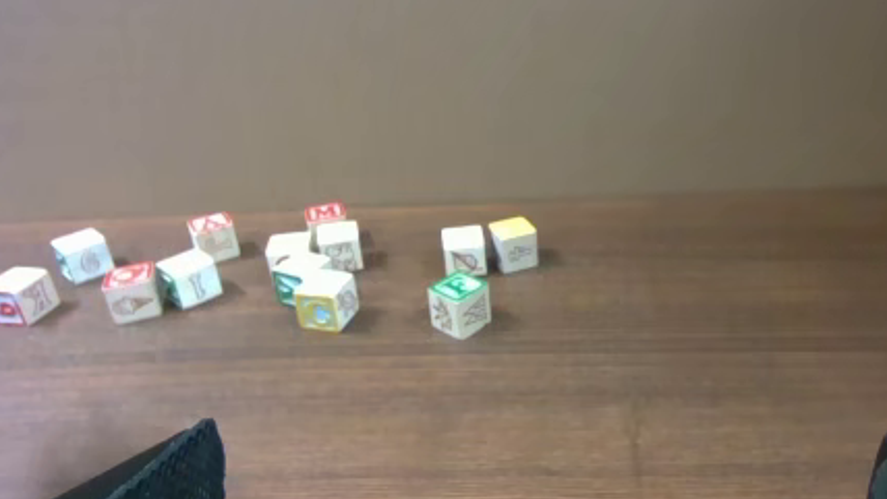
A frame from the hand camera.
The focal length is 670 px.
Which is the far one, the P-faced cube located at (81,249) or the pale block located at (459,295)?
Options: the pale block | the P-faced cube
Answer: the P-faced cube
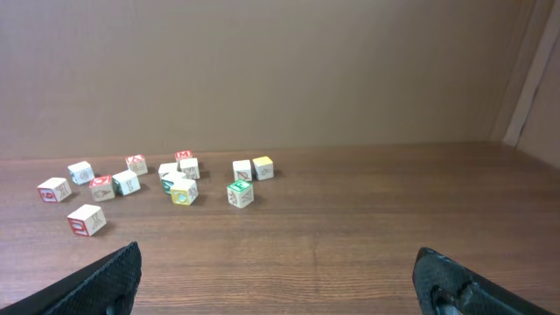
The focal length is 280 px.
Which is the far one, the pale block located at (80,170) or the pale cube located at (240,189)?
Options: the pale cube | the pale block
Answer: the pale block
